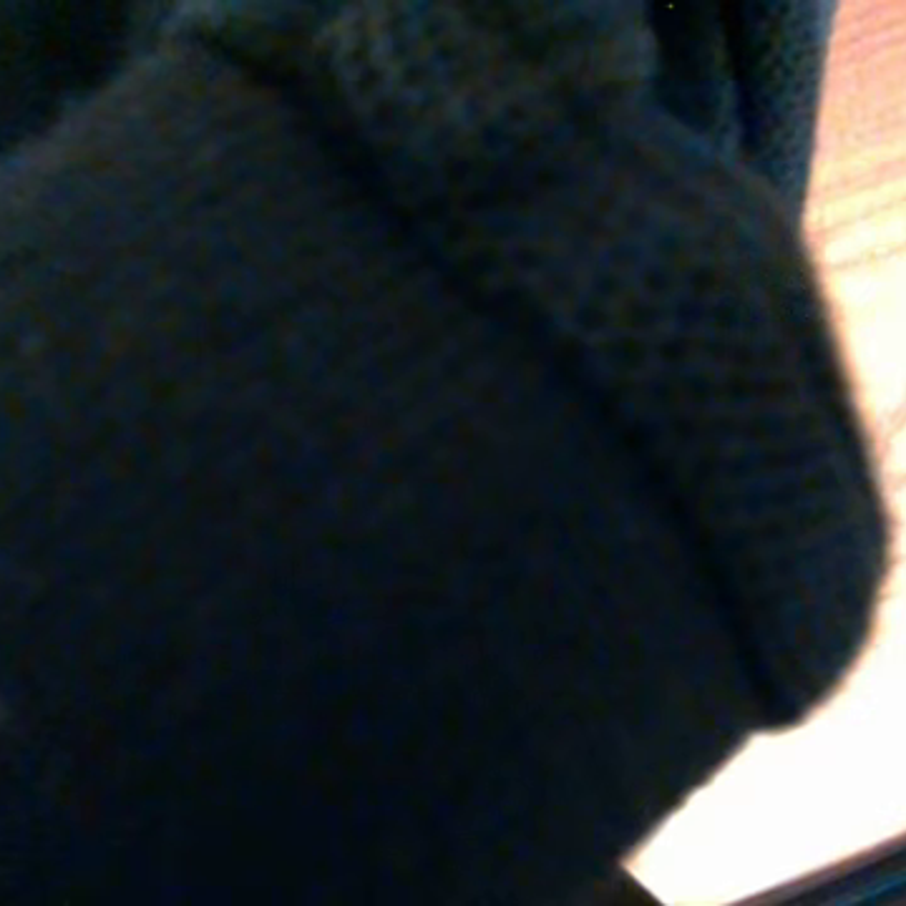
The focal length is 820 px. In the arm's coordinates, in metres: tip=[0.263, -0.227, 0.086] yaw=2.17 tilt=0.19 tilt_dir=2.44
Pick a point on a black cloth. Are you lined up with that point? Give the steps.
Black cloth: at (260, 542)
Where the gripper would land: (315, 436)
Gap right in the image ~ -0.013 m
Gap up in the image ~ 0.041 m, after correcting for the viewing angle (in raw pixels, the point is below the landing spot)
Image right, in the arm's axes = (cos(yaw), sin(yaw)) = (cos(2.17), sin(2.17)) = (-0.564, 0.826)
Image up, in the arm's axes = (-sin(yaw), cos(yaw)) = (-0.826, -0.564)
Move = gap right * image right + gap up * image up = -0.013 * (-0.564, 0.826) + 0.041 * (-0.826, -0.564) = (-0.027, -0.034) m
New position = tip + move = (0.263, -0.227) + (-0.027, -0.034) = (0.236, -0.261) m
Length of the move = sqrt((-0.027)**2 + (-0.034)**2) = 0.043 m
Lined up (within 0.02 m)? 0.043 >= 0.02, so no
